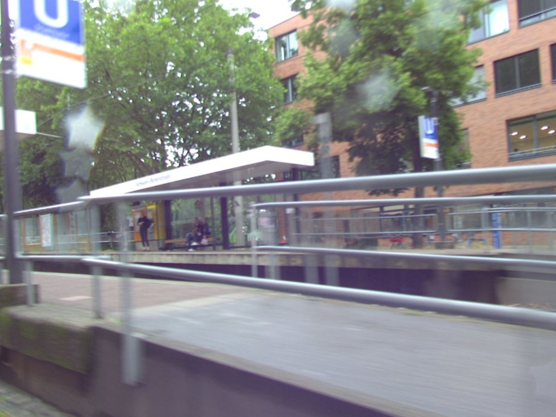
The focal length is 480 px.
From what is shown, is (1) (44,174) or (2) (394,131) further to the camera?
(1) (44,174)

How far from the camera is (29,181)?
32462 millimetres

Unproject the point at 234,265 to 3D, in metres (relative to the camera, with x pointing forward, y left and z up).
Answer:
(15.69, 1.43, -1.85)

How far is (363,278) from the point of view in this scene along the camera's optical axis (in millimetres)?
12495

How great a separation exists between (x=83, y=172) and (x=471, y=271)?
26.9 metres

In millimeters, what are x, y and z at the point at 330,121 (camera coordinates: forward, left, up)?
(4716, -509, 817)

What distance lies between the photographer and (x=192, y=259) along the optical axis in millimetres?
16024

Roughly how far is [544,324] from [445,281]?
12.9 feet

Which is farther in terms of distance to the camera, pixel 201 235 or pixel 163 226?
pixel 163 226

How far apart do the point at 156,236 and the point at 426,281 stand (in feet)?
41.4

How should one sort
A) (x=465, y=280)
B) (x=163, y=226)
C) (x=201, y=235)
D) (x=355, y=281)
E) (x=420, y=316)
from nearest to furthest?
(x=420, y=316) → (x=465, y=280) → (x=355, y=281) → (x=201, y=235) → (x=163, y=226)

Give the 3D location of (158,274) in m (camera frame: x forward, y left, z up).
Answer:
(18.49, 4.69, -2.51)

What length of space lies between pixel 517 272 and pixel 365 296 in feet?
11.8

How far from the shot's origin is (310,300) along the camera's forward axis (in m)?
11.7

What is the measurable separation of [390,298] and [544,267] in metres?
3.02

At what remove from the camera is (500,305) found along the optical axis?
9008mm

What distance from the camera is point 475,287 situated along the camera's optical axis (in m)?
10.6

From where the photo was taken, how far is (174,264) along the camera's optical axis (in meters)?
17.7

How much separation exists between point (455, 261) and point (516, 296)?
1.33m

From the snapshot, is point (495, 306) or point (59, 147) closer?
point (495, 306)

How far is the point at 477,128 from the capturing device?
2721cm

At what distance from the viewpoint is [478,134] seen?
27.2m

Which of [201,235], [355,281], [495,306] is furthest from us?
[201,235]
